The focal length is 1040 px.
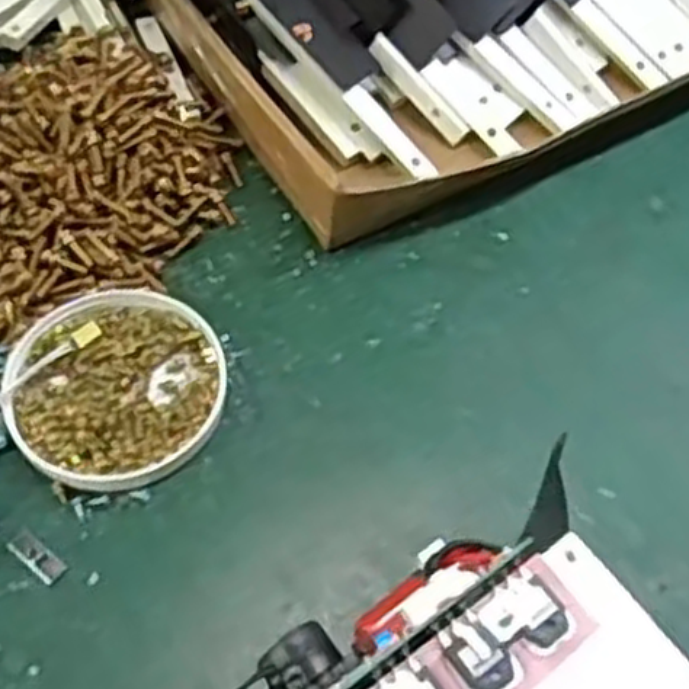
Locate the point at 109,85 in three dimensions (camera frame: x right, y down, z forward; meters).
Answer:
(-0.126, -0.139, 0.553)

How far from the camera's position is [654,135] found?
0.59m

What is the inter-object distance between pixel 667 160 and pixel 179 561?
34.9 cm

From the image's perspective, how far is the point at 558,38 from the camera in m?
0.59

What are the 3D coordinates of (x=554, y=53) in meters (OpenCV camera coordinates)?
(0.122, -0.169, 0.586)

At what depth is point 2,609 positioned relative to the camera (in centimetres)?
44.3

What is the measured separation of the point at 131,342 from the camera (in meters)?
0.50

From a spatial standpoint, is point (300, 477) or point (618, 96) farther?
point (618, 96)

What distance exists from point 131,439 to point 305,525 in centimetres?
8.8

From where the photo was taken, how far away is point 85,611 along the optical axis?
445 mm

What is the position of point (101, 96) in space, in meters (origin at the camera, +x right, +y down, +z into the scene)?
(-0.129, -0.131, 0.546)

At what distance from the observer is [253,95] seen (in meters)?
0.53

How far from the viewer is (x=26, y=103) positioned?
1.796 feet

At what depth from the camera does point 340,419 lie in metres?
0.49

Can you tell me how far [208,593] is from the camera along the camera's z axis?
452 mm

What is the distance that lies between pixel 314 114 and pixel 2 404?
0.22 metres

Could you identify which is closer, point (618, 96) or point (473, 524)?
point (473, 524)

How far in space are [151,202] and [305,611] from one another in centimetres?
22.3

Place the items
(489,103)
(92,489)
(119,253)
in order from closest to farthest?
1. (92,489)
2. (119,253)
3. (489,103)

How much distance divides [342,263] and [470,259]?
0.222 feet

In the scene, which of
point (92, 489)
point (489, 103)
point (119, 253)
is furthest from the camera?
point (489, 103)

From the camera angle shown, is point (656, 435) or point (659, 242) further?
point (659, 242)

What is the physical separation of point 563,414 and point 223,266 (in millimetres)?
187
